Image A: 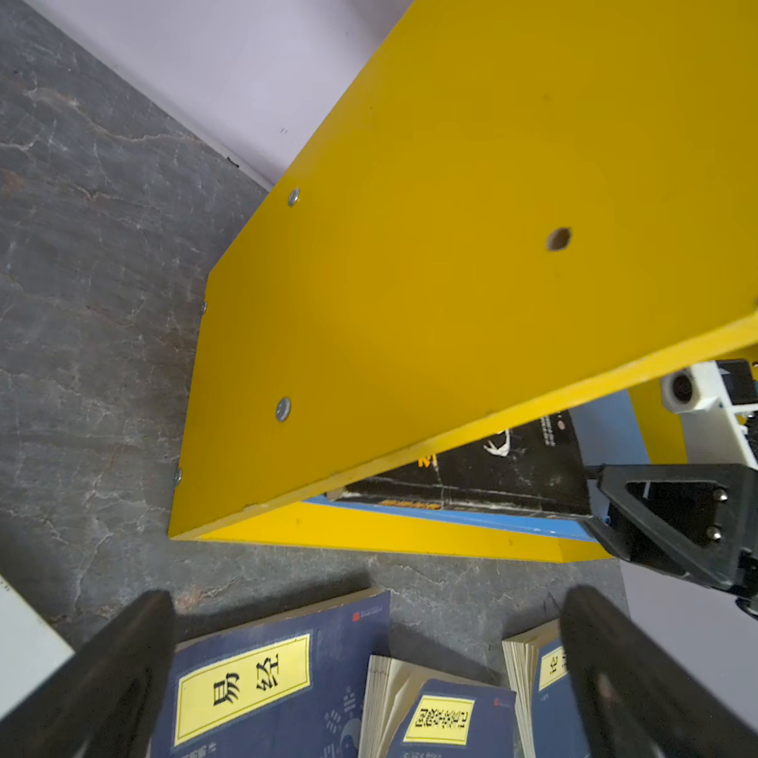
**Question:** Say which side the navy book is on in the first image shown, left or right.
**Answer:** right

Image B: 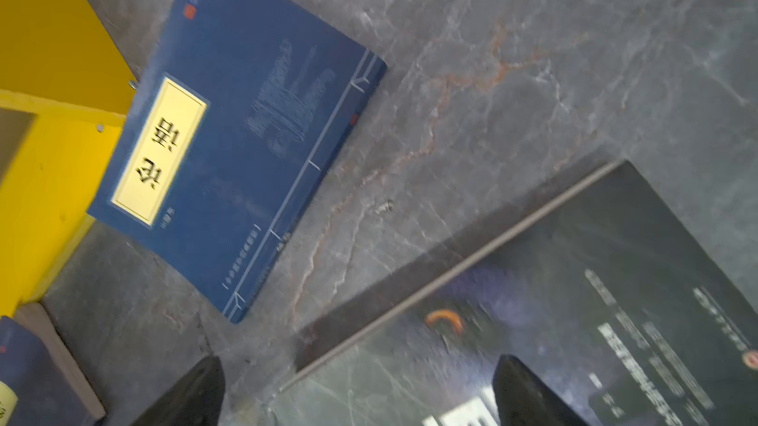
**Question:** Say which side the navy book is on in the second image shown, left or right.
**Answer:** left

